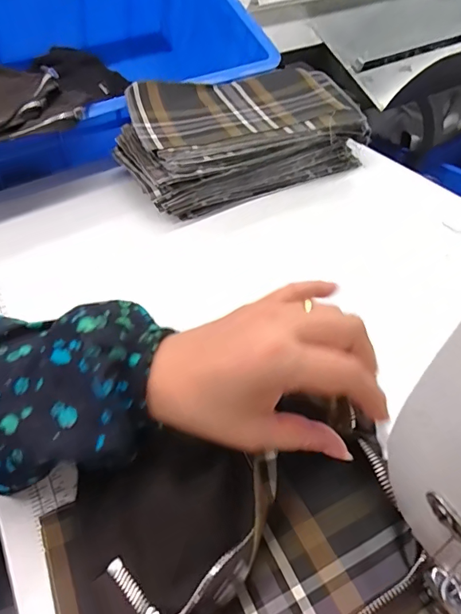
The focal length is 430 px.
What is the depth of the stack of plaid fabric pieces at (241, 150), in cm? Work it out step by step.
Edges: (113, 155), (369, 128)
True size ~ 33.6 cm
Size in pixels = sqrt((369 - 113)**2 + (155 - 128)**2) = 257 px
Distance from the camera = focal length * true size / size in pixels = 430 * 33.6 / 257 = 56.2 cm
